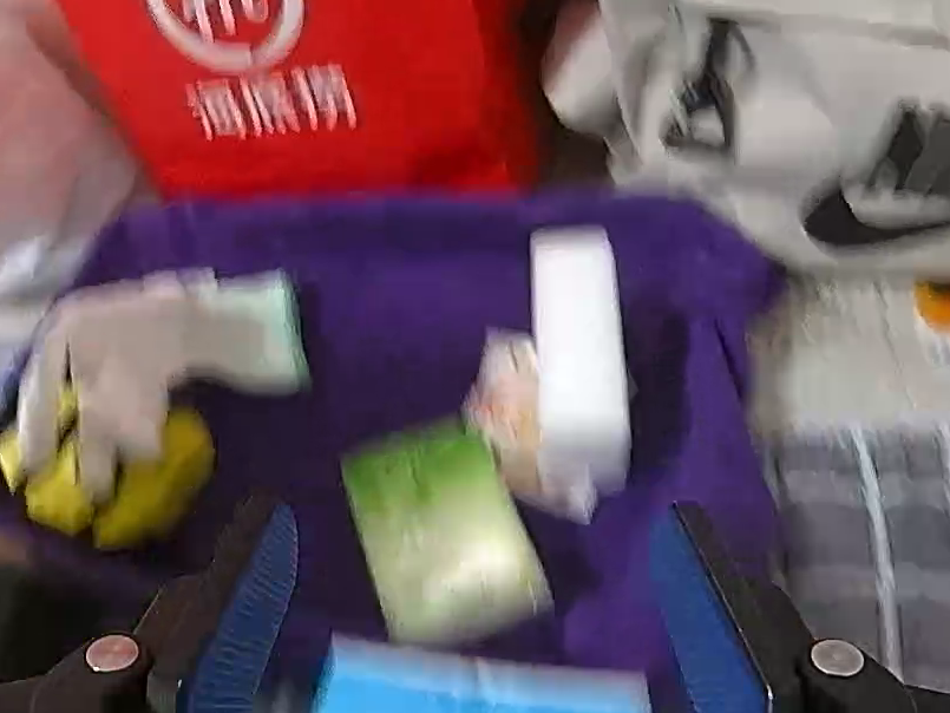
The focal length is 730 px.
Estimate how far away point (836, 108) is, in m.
0.258
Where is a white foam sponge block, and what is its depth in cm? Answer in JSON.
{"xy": [575, 266], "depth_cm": 26.2}
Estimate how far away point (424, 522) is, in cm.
24.2
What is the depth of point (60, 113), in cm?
37.6
